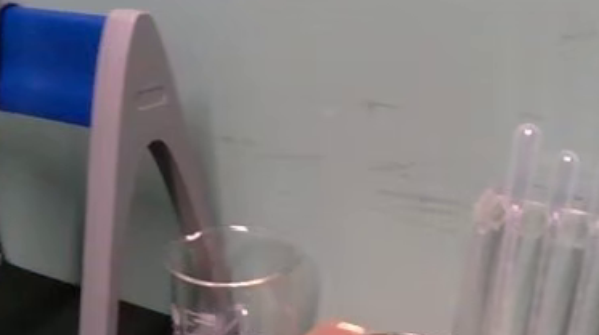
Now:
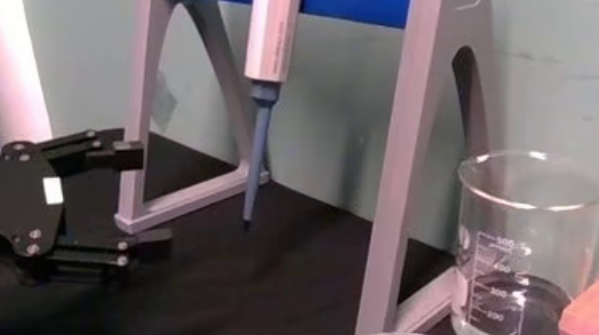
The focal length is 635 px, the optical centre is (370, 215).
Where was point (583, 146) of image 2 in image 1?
[286, 217]
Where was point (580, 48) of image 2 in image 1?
[271, 133]
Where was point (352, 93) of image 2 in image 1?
[76, 174]
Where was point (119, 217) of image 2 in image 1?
out of view
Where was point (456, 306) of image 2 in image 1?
out of view
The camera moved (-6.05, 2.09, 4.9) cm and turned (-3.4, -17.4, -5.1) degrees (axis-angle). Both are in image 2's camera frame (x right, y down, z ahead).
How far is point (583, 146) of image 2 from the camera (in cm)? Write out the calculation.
Same point in image 1: (286, 217)
Lens distortion: small
With the camera's turn undone = (286, 217) rotated by (3.4, 17.4, 5.1) degrees = (482, 180)
Shift in x = 482 − 583 = -101 px
Pixels from centre = 482 − 370 = 112 px
Depth = (focal length × move right − pixels from centre × move ahead) / shift = (635 × (-6.05) − 112 × 4.9) / (-101) = (-3841.75 − 548.8) / (-101) = -4390.55 / (-101) = 43.5 cm
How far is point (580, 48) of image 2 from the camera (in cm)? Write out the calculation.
Same point in image 1: (271, 133)
Lens distortion: small
With the camera's turn undone = (271, 133) rotated by (3.4, 17.4, 5.1) degrees = (475, 94)
Shift in x = 475 − 580 = -105 px
Pixels from centre = 475 − 370 = 105 px
Depth = (focal length × move right − pixels from centre × move ahead) / shift = (635 × (-6.05) − 105 × 4.9) / (-105) = (-3841.75 − 514.5) / (-105) = -4356.25 / (-105) = 41.5 cm
